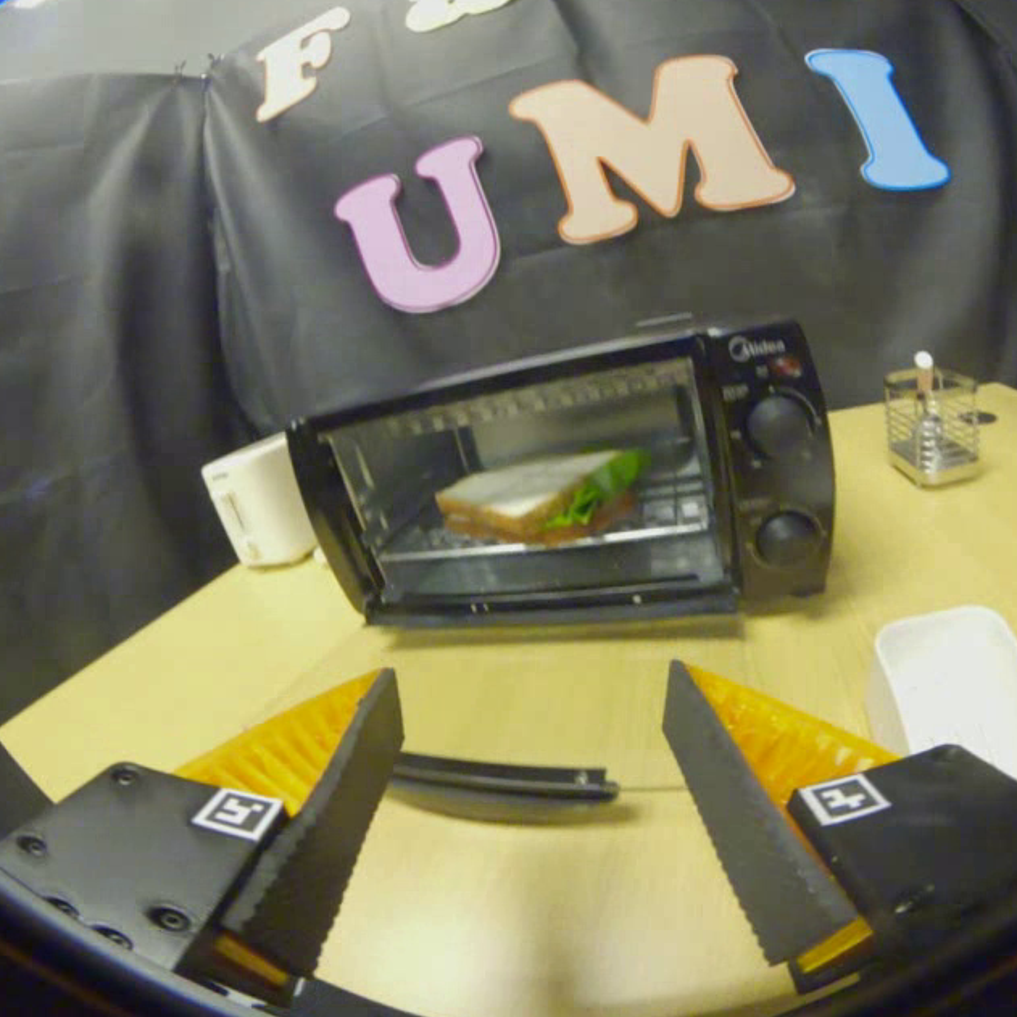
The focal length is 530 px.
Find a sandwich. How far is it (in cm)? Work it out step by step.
Pixel: (537, 493)
Endpoints: (442, 515), (632, 488)
Size in the image = √((632 − 442)² + (515 − 488)²) = 192 px
Actual size ≈ 13.3 cm
Depth = focal length × actual size / size in the image = 530 × 13.3 / 192 = 36.7 cm
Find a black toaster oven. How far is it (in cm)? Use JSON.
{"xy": [764, 477], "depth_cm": 26.5}
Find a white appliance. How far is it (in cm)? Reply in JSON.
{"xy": [261, 503], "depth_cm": 58.7}
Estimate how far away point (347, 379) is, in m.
0.916
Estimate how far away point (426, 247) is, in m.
0.779
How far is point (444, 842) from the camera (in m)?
0.189
